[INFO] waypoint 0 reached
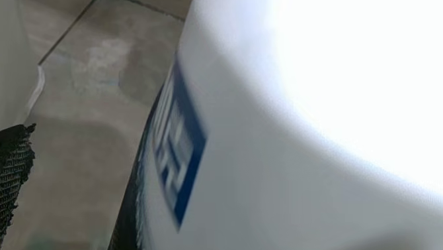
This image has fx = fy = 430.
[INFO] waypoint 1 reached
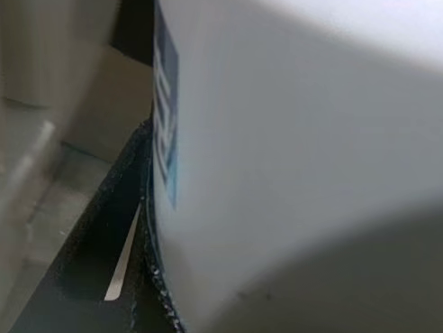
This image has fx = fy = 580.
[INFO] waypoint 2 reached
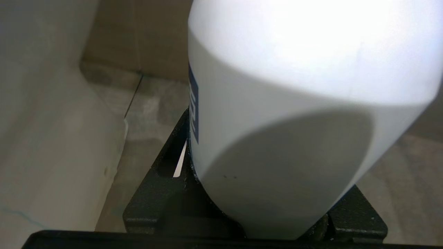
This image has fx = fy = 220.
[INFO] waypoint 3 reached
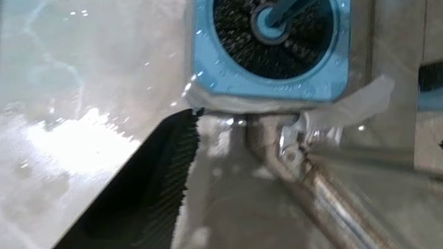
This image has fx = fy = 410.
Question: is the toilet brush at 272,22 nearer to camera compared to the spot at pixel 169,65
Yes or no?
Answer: Yes.

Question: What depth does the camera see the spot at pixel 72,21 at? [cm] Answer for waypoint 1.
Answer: 39.5 centimeters.

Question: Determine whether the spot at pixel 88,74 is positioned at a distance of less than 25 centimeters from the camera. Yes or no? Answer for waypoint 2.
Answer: No.

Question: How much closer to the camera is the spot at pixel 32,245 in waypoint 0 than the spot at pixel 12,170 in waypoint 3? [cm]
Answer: 15.0 centimeters.

